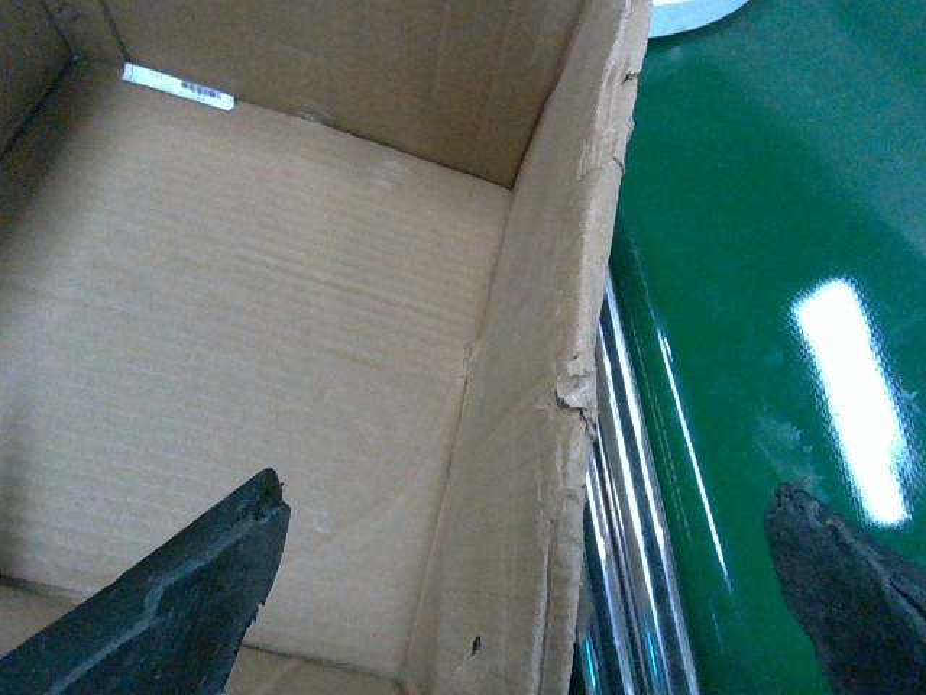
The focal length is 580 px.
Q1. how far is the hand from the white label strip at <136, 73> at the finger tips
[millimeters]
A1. 402 mm.

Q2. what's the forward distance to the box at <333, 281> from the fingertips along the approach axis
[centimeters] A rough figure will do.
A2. 24 cm.

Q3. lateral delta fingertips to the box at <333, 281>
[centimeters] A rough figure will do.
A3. Left: 10 cm.

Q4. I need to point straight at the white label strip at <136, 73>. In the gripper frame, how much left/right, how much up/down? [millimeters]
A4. Left: 229 mm, up: 46 mm.

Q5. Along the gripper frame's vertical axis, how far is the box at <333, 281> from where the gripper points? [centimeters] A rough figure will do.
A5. Down: 6 cm.

